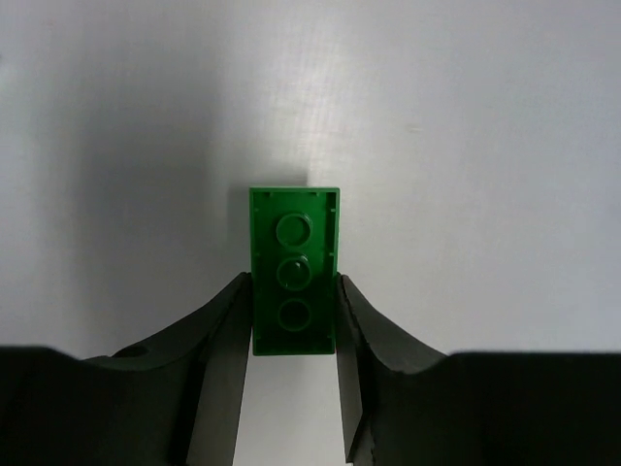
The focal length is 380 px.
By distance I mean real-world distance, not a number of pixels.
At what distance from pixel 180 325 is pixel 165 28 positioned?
11.4 cm

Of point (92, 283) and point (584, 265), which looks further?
point (584, 265)

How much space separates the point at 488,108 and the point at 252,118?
110 mm

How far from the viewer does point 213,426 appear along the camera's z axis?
85 millimetres

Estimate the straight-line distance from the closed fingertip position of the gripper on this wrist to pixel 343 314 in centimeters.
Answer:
4.2

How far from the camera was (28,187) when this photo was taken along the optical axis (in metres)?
0.147

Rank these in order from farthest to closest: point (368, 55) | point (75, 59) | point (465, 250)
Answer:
point (465, 250) > point (368, 55) > point (75, 59)

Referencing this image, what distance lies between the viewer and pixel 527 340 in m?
0.223

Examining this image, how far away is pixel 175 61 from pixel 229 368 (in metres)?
0.116

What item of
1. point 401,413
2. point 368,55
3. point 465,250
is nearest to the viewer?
point 401,413

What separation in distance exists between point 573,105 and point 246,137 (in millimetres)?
161

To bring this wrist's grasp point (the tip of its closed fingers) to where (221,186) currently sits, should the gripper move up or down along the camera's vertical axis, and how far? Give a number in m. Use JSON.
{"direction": "up", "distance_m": 0.039}

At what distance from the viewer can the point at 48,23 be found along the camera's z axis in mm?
134

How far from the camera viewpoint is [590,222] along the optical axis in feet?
0.682

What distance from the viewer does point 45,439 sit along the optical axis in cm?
3.6

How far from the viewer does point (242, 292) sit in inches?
4.80

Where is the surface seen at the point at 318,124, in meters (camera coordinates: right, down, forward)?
(0.003, -0.049, 0.163)

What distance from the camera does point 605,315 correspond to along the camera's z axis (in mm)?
230

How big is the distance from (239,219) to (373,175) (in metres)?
0.064

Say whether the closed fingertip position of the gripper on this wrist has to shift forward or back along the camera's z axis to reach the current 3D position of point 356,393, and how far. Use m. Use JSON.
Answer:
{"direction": "back", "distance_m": 0.067}

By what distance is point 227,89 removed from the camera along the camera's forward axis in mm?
152

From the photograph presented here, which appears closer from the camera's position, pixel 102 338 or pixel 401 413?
pixel 401 413

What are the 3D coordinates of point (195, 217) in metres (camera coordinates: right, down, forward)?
(-0.050, -0.009, 0.164)

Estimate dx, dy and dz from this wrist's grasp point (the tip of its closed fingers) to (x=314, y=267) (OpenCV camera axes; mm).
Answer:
(8, -6, -5)

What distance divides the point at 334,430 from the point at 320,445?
0.038 feet

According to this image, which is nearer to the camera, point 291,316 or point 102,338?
point 291,316

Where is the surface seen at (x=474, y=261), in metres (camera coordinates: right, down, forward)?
(0.087, 0.012, 0.200)
